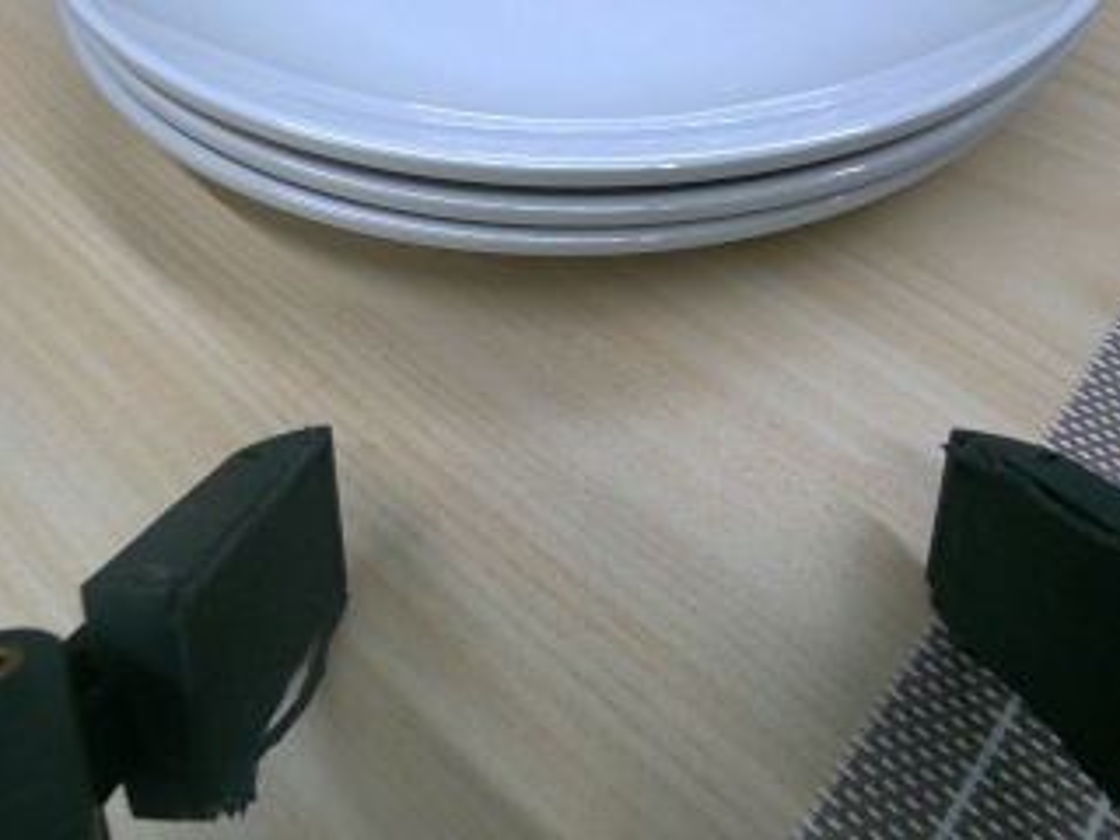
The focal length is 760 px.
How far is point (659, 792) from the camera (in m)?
0.09
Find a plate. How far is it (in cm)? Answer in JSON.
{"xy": [572, 96], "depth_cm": 14.3}
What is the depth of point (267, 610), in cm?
6.9
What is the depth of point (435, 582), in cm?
10.3
